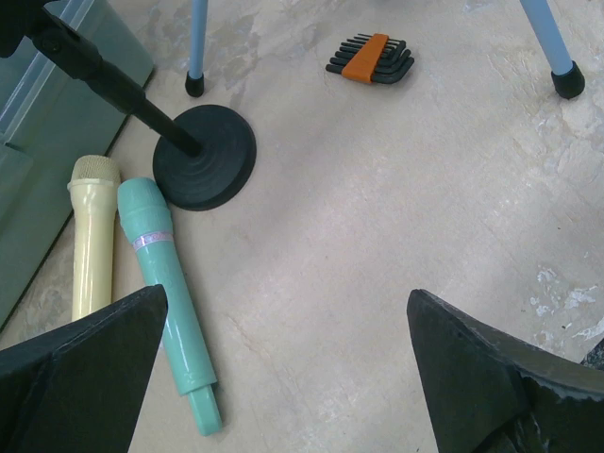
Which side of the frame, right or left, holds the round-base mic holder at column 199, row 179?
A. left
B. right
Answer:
A
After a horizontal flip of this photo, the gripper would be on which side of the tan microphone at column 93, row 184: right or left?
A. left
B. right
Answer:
A
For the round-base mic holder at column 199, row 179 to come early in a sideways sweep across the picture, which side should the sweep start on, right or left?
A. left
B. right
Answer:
A
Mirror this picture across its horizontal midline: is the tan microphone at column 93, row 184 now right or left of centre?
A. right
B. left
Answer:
B
